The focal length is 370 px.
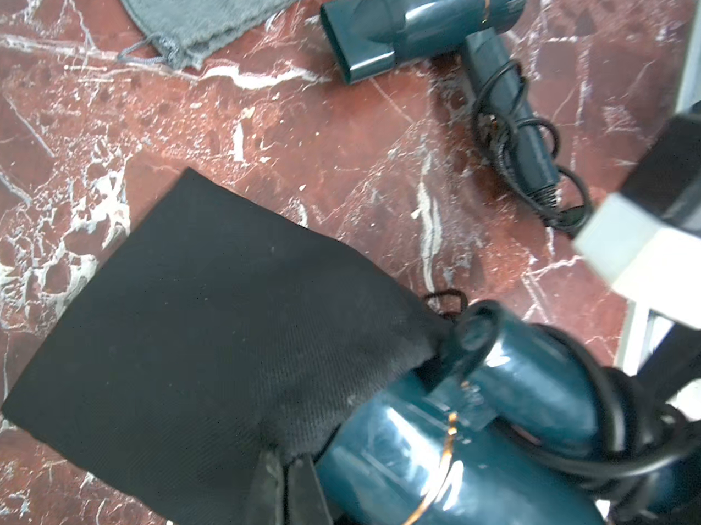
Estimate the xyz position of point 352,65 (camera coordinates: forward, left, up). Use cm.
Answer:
(29.6, 0.1, 14.8)

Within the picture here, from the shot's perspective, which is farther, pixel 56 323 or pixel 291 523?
pixel 56 323

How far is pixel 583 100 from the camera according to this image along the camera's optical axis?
0.39 m

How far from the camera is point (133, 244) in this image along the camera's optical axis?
0.866 feet

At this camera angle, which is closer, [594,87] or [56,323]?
[56,323]

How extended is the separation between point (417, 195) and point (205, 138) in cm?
19.0

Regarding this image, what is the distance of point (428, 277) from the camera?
13.06 inches

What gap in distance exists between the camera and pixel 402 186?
1.107ft

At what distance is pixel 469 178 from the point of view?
35.2cm

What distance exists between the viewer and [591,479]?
0.490ft

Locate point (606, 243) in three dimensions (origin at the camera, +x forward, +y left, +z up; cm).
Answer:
(12.9, -7.6, 0.6)

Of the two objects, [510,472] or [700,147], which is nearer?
[700,147]

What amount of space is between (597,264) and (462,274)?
21.0cm

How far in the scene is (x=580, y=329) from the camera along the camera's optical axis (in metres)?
0.35

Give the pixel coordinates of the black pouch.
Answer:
(203,325)

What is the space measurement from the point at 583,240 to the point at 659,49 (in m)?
0.40

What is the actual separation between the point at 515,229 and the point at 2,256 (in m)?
0.43

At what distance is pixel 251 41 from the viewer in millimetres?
323
